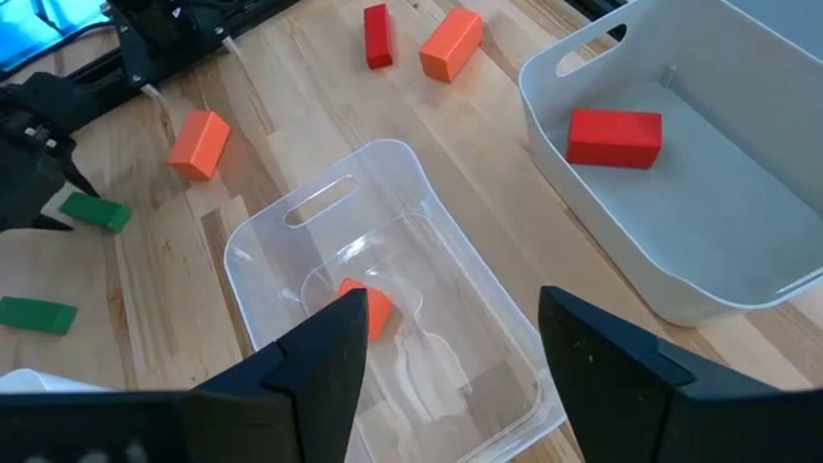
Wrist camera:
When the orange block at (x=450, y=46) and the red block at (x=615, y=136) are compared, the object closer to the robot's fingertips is the red block.
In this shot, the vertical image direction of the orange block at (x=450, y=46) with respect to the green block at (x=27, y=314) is up.
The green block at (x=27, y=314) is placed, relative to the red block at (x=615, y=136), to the left in this shot.
